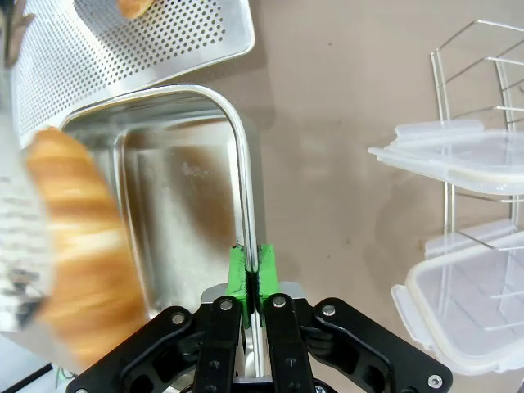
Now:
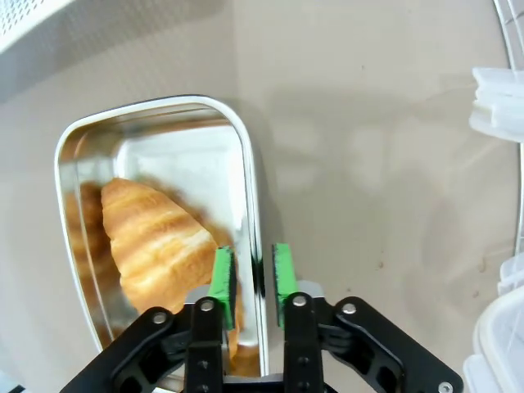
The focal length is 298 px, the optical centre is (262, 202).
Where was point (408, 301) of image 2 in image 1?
[368, 267]
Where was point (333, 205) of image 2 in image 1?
[319, 203]
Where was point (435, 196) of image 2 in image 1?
[382, 199]
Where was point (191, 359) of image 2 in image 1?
on the gripper
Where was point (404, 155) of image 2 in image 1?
[362, 174]
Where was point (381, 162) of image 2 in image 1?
[347, 178]
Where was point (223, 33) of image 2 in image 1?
[256, 96]
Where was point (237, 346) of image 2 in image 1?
hidden
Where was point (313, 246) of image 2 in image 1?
[306, 228]
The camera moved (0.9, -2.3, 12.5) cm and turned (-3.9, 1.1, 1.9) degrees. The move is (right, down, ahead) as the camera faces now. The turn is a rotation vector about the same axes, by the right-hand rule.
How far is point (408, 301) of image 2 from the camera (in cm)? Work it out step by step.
Match in image 1: (368, 267)
Lens distortion: too large to triangulate
Depth: about 18.1 cm
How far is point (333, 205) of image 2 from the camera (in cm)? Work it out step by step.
Match in image 1: (319, 203)
Lens distortion: small
With the camera's turn undone = (319, 203) rotated by (3.9, -1.1, -1.9) degrees = (313, 181)
Shift in y = 181 - 205 = -24 px
Pixels from centre = 181 - 202 = -21 px
Depth = (focal length * move down - pixels from centre * move ahead) / shift = (298 * (-2.3) - (-21) * 12.5) / (-24) = (-685.4 - (-262.5)) / (-24) = -422.9 / (-24) = 17.6 cm
